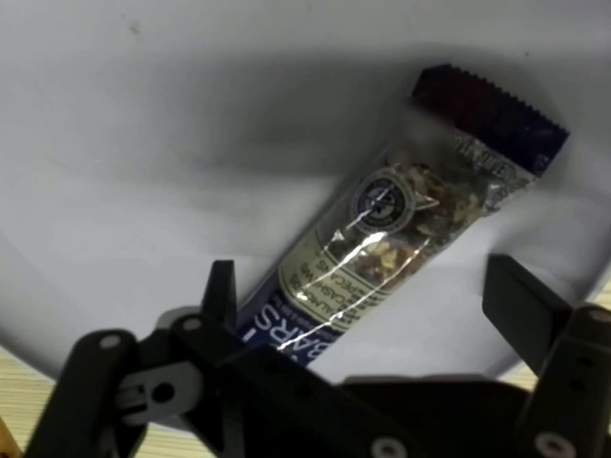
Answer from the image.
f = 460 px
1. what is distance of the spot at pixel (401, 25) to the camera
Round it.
~13 cm
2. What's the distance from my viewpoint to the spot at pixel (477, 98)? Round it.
~13 cm
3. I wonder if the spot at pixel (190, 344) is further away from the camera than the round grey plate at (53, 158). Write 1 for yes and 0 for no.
0
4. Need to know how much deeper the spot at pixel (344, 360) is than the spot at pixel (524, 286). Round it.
~5 cm
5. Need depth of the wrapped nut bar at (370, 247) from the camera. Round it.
~14 cm
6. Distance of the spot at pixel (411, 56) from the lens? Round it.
~13 cm
